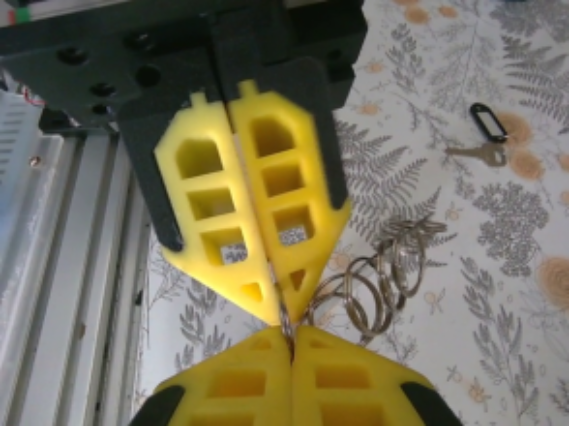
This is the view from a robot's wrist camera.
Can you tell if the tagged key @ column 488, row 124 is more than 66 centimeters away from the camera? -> nope
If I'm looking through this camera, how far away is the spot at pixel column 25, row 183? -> 28.6 centimeters
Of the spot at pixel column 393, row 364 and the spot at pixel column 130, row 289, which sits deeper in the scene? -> the spot at pixel column 130, row 289
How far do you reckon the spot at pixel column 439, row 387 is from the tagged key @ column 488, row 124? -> 23.4 centimeters
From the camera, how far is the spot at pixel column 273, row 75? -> 8.8 centimeters
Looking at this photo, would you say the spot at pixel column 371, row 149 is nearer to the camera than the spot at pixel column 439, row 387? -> nope
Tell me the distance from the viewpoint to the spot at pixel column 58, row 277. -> 25.2 centimeters
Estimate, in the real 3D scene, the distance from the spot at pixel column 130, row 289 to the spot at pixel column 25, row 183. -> 13.1 centimeters
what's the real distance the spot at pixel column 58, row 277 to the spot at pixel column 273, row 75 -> 24.7 centimeters
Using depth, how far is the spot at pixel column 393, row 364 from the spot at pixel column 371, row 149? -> 25.9 centimeters
